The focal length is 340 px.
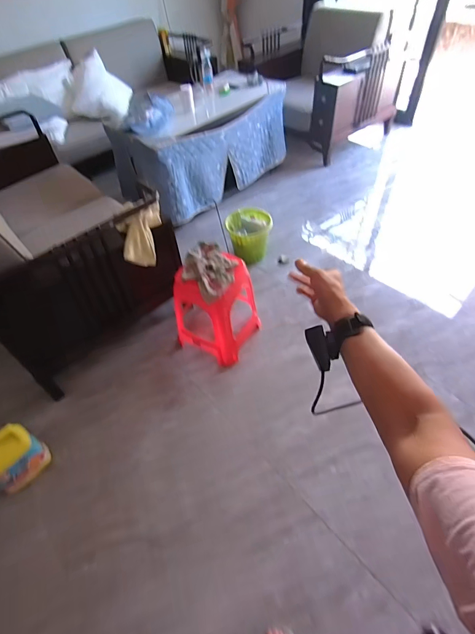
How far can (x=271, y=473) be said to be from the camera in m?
1.453

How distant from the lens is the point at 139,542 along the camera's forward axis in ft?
4.385

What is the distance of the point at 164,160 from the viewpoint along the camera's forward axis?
2.083 metres

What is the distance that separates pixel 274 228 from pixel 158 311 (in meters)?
1.149

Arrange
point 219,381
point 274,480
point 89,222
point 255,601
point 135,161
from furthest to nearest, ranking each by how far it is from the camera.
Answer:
point 135,161, point 89,222, point 219,381, point 274,480, point 255,601

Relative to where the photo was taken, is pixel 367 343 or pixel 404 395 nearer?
pixel 404 395

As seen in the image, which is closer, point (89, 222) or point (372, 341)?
point (372, 341)

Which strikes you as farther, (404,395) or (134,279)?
(134,279)

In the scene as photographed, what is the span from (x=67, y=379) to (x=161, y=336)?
520mm

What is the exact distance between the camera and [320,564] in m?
1.273

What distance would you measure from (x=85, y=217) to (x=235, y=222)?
3.028ft

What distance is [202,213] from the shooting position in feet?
8.607

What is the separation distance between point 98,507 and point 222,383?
28.85 inches

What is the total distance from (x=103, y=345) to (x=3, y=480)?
2.201 ft

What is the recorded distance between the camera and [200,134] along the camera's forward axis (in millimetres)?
2242

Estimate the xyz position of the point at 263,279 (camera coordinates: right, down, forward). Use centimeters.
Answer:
(16.8, -25.0, 223.6)

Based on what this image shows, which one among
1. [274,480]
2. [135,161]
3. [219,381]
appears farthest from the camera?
[135,161]

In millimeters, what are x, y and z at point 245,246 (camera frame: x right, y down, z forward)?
(46, -442, 2109)

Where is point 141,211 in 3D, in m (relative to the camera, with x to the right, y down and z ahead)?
(-0.418, -0.461, 1.453)

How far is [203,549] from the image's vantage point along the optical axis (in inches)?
51.39

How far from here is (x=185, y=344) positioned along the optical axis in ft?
6.134

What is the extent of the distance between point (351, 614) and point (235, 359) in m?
1.030

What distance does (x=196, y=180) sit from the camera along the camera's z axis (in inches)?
94.01
